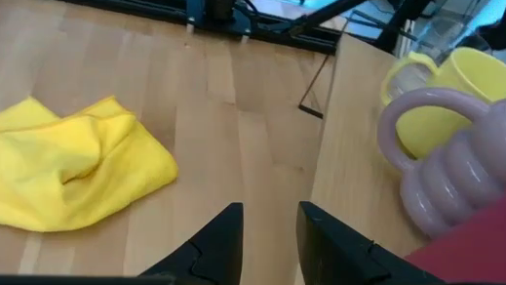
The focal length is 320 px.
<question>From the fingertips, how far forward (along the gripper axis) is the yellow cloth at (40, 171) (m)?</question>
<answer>The yellow cloth at (40, 171) is 0.194m ahead.</answer>
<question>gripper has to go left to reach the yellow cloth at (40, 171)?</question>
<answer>yes</answer>
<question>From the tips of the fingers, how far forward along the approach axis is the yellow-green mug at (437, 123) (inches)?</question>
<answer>Approximately 6.7in.</answer>
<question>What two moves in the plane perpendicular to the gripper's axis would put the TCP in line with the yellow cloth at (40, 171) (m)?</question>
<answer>Move 0.213m left and 0.062m down.</answer>
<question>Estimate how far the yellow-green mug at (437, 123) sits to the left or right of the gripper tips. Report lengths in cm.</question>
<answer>Around 15.9cm right.</answer>
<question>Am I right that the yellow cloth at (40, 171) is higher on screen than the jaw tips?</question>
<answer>Yes.</answer>
